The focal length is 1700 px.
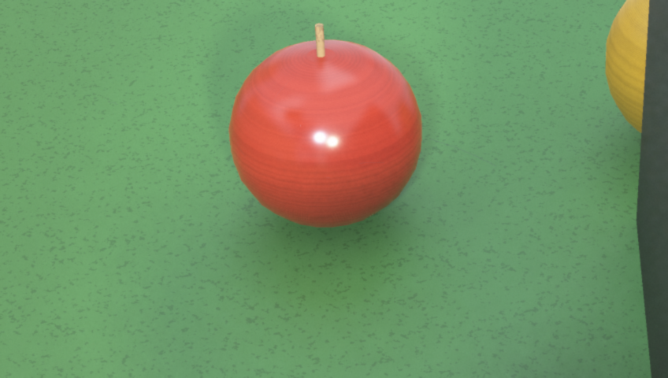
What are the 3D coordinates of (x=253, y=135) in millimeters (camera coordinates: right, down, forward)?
(-24, -16, 506)

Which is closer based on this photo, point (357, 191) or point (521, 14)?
point (357, 191)

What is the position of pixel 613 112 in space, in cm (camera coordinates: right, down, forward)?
(9.5, -2.6, 58.1)

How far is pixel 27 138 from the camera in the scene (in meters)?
0.585

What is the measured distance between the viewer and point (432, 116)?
0.584m

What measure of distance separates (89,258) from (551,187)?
148 millimetres

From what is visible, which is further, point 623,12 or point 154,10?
point 154,10

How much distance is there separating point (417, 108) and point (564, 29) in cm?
13.1

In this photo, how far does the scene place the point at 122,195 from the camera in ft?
1.813

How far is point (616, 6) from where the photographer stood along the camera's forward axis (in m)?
0.644

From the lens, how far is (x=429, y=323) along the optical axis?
0.489 m

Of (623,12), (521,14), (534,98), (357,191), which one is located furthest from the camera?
(521,14)

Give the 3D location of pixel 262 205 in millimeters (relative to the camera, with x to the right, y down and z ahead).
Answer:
(-22, 5, 524)

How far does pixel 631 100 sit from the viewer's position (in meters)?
0.538

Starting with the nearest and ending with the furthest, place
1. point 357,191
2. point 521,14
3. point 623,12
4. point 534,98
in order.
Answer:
point 357,191
point 623,12
point 534,98
point 521,14

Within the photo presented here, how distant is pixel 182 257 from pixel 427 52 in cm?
14.6

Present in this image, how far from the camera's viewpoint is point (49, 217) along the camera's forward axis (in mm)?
544

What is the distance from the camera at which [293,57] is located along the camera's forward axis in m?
0.512

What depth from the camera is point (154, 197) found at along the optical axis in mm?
551

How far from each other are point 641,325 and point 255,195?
123 millimetres

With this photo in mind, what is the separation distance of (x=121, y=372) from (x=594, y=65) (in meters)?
0.222

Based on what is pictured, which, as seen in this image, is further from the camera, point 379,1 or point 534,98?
point 379,1
